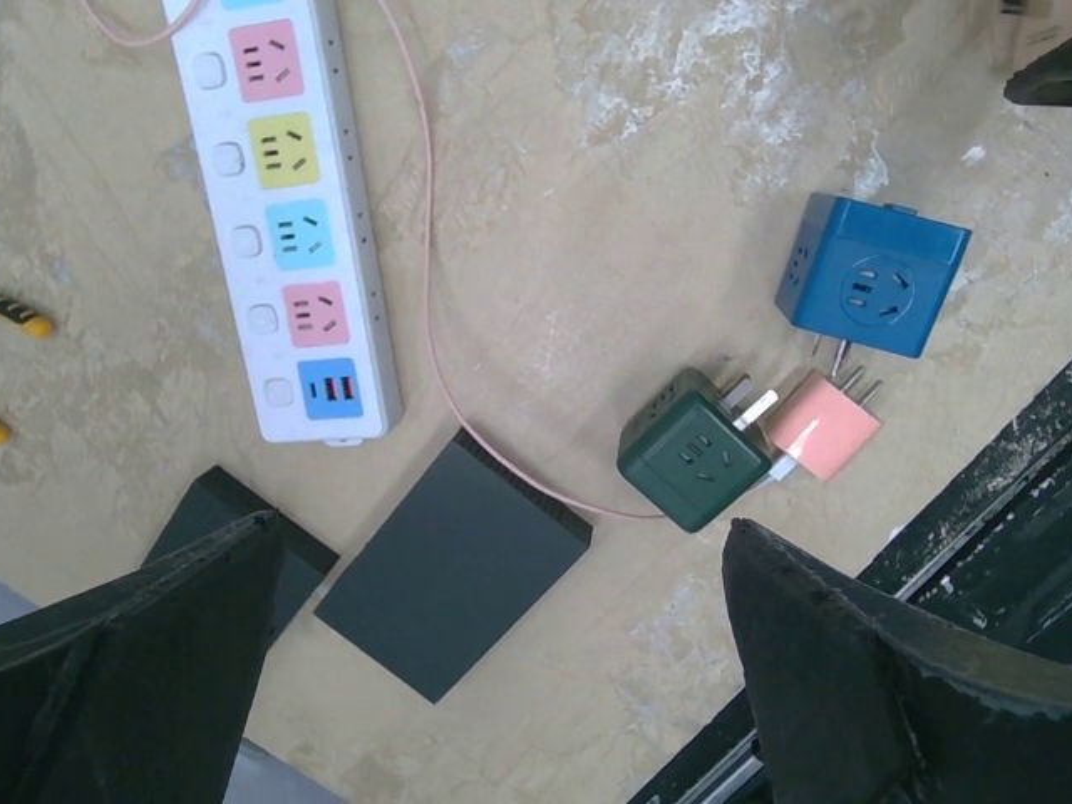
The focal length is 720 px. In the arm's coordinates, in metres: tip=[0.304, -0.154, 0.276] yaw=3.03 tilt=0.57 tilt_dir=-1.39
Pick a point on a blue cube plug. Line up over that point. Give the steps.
Blue cube plug: at (878, 258)
Going straight down, the gripper lands at: (609, 315)
Gap right in the image ≈ 0.119 m
Gap up in the image ≈ 0.039 m
Image right, in the arm's axes = (cos(yaw), sin(yaw)) = (cos(3.03), sin(3.03)) = (-0.994, 0.111)
Image up, in the arm's axes = (-sin(yaw), cos(yaw)) = (-0.111, -0.994)
Move = gap right × image right + gap up × image up = 0.119 × (-0.994, 0.111) + 0.039 × (-0.111, -0.994) = (-0.123, -0.026) m
Target = tip + move = (0.304, -0.154) + (-0.123, -0.026) = (0.181, -0.180) m
Distance to move = √((-0.123)² + (-0.026)²) = 0.126 m
Lined up before the move (within 0.02 m)? 0.126 ≥ 0.02, so no
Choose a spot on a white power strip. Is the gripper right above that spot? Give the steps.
White power strip: at (257, 46)
Going straight down, the gripper lands at: (609, 315)
Gap right in the image ≈ -0.173 m
Gap up in the image ≈ 0.132 m
Image right, in the arm's axes = (cos(yaw), sin(yaw)) = (cos(3.03), sin(3.03)) = (-0.994, 0.111)
Image up, in the arm's axes = (-sin(yaw), cos(yaw)) = (-0.111, -0.994)
Move = gap right × image right + gap up × image up = -0.173 × (-0.994, 0.111) + 0.132 × (-0.111, -0.994) = (0.157, -0.150) m
Target = tip + move = (0.304, -0.154) + (0.157, -0.150) = (0.461, -0.304) m
Distance to move = √(0.157² + (-0.150)²) = 0.217 m
Lined up (within 0.02 m)? 0.217 ≥ 0.02, so no
